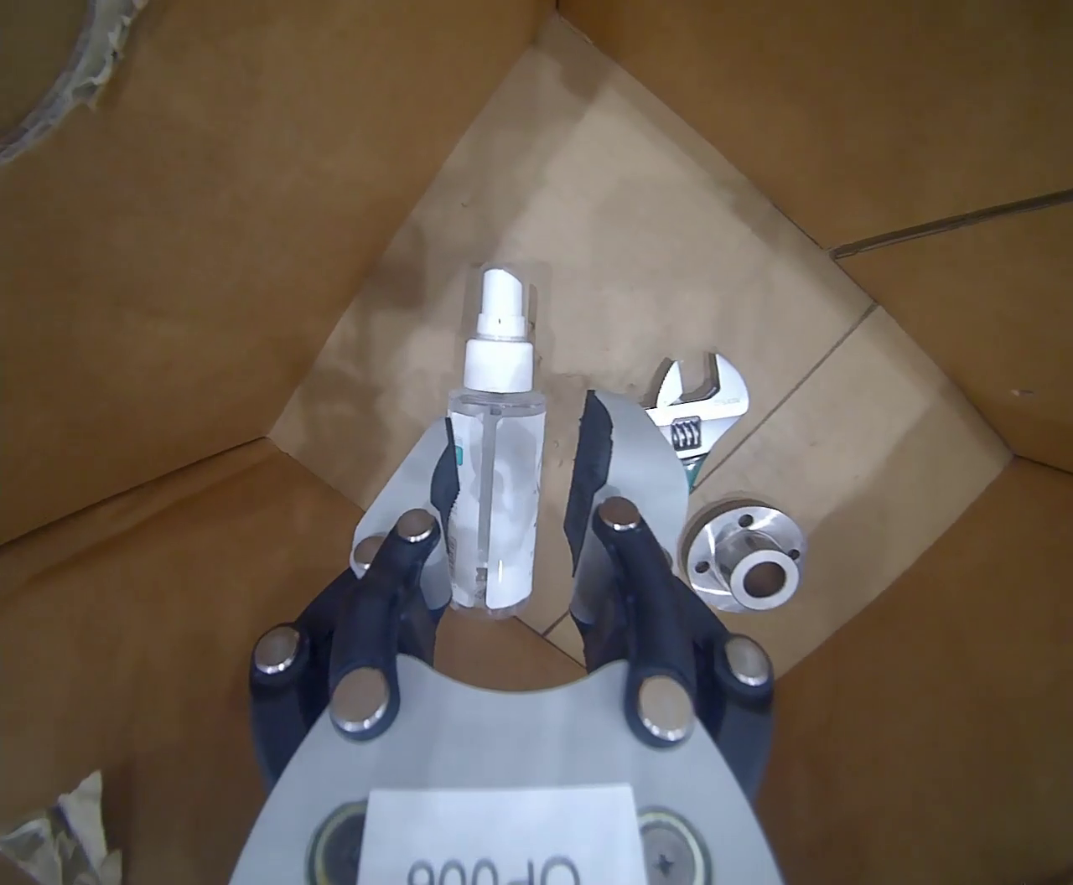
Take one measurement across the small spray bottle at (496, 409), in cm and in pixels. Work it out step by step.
Real span ≈ 13.5 cm
Edges: (494, 617), (499, 269)
Span in pixels = √((499 - 494)² + (617 - 269)²) = 348 px
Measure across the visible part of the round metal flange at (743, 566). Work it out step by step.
Real span ≈ 4.8 cm
Edges: (743, 500), (743, 611)
Span in pixels = 611 - 500 = 111 px
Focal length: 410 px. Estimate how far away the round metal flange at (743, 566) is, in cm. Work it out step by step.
Depth = focal length × real span / span in pixels = 410 × 4.8 / 111 = 17.7 cm
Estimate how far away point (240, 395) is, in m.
0.15
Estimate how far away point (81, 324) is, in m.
0.08
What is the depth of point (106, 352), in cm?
8.5
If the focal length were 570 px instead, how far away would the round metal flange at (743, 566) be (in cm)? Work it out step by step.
Depth = focal length × real span / span in pixels = 570 × 4.8 / 111 = 24.6 cm
